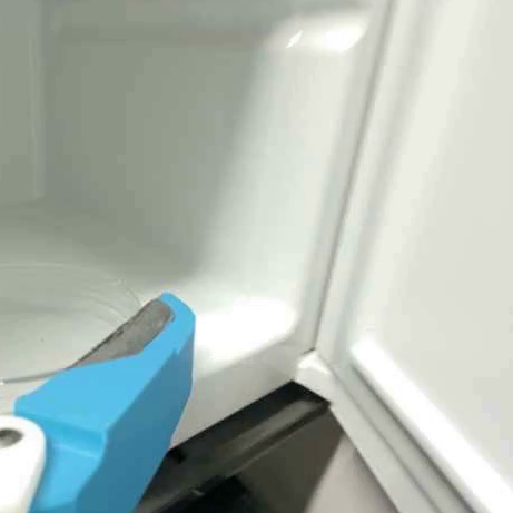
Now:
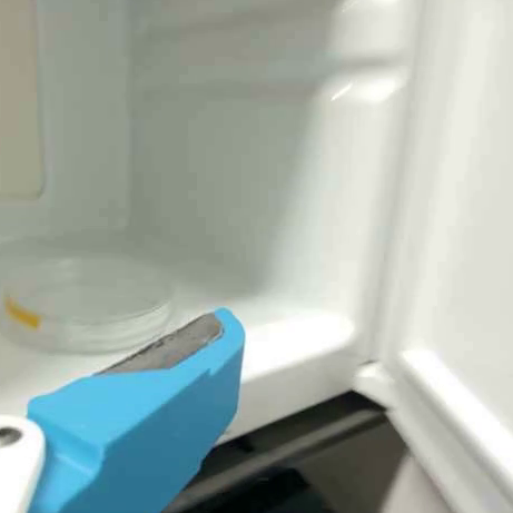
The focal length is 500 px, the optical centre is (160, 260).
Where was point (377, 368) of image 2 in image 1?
[319, 358]
